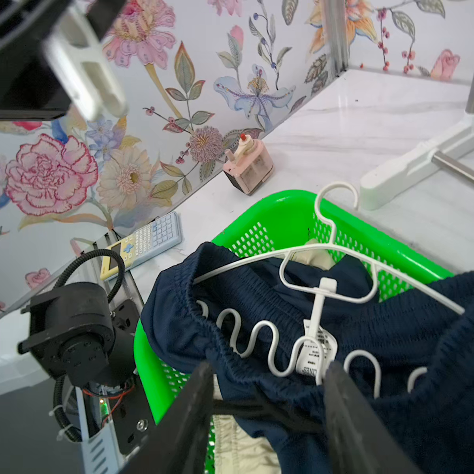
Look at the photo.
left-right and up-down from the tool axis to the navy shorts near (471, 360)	116 mm right; 43 mm down
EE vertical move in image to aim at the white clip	up
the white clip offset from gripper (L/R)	82 mm left
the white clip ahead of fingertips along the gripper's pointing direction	70 mm
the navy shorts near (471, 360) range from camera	151 mm
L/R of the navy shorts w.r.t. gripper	right
